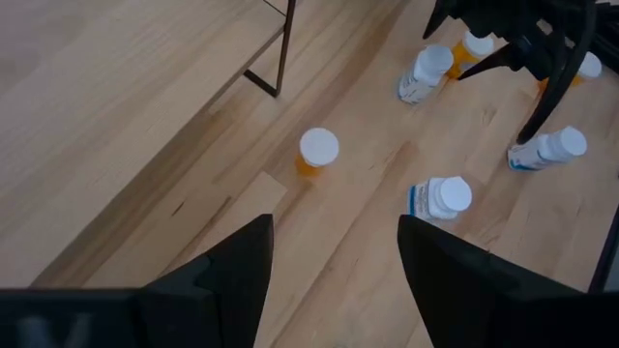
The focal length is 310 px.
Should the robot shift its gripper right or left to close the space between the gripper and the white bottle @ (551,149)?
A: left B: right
B

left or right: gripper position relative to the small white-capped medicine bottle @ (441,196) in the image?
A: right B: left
B

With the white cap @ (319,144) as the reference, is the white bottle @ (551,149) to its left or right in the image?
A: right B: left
A

